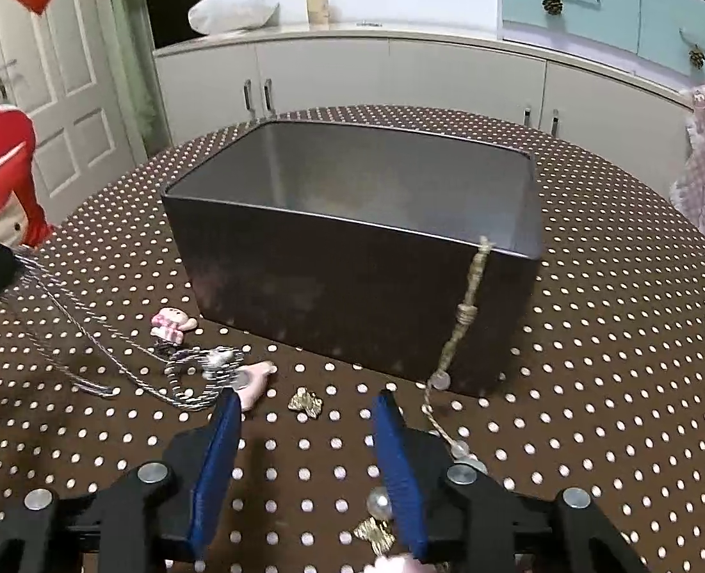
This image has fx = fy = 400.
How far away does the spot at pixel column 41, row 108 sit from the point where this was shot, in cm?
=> Roughly 123.8cm from the viewpoint.
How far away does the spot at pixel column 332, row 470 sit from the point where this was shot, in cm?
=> Roughly 12.5cm from the viewpoint.
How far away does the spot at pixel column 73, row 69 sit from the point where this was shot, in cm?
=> Roughly 137.0cm from the viewpoint.
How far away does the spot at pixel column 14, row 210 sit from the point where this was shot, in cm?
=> Roughly 64.6cm from the viewpoint.
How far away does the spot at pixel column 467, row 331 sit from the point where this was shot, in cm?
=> Roughly 12.7cm from the viewpoint.
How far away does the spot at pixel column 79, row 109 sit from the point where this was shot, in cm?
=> Roughly 148.0cm from the viewpoint.
